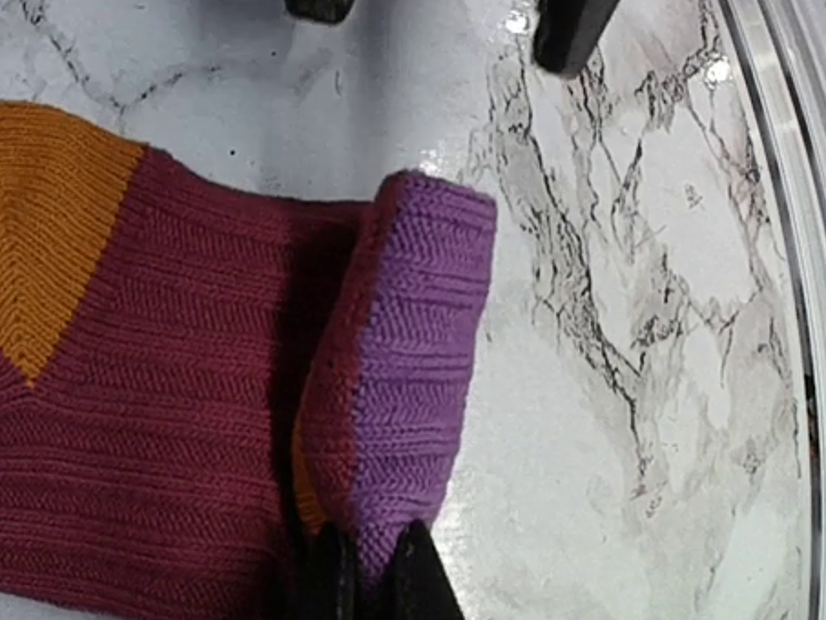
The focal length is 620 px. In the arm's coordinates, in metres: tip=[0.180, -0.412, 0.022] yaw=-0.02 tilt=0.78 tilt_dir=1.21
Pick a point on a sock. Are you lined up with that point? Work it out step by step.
Sock: at (59, 347)
Going straight down, the gripper lands at: (375, 548)
Gap right in the picture ≈ -0.053 m
Gap up in the picture ≈ 0.033 m
Picture right, in the arm's axes = (cos(yaw), sin(yaw)) = (cos(-0.02), sin(-0.02)) = (1.000, -0.020)
Picture up, in the arm's axes = (-sin(yaw), cos(yaw)) = (0.020, 1.000)
Move = gap right × picture right + gap up × picture up = -0.053 × (1.000, -0.020) + 0.033 × (0.020, 1.000) = (-0.052, 0.034) m
Target = tip + move = (0.180, -0.412) + (-0.052, 0.034) = (0.128, -0.378) m
Distance to move = √((-0.052)² + 0.034²) = 0.062 m
Lined up (within 0.02 m)? 0.062 ≥ 0.02, so no
